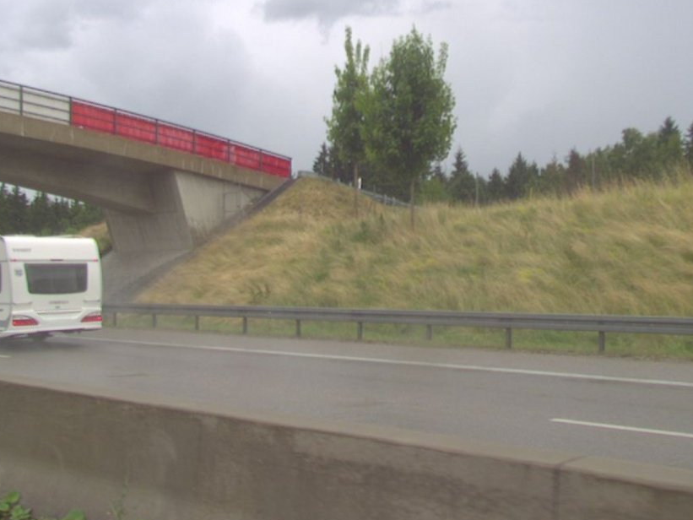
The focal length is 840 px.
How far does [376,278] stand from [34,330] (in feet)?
39.7

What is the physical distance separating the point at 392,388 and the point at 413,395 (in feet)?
2.35

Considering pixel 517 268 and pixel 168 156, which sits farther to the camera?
pixel 168 156

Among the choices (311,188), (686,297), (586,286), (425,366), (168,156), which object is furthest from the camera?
(311,188)

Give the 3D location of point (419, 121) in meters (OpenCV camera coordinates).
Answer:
(2.47, -4.58, 28.89)

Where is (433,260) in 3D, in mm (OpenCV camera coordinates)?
(2652, 8, 25810)

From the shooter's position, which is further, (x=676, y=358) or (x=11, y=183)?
(x=11, y=183)

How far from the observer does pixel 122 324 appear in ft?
55.8

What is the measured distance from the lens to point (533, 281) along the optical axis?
2290cm

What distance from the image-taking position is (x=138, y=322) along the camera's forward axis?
17.3 m

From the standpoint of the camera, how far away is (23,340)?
56.9 ft

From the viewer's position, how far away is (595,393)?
10.8m

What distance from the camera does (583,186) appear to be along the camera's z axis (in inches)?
1021

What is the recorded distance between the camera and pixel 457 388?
1153 cm

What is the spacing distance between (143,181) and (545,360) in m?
25.2

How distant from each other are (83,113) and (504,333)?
19.4 metres

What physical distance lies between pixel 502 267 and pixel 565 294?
267 centimetres

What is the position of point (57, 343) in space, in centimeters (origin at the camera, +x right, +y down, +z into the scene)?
(-566, 158, 1645)

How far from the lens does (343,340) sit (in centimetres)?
2023

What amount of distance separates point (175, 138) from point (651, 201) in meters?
20.0

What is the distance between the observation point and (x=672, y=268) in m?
20.6

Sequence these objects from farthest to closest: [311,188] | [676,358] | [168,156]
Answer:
[311,188]
[168,156]
[676,358]
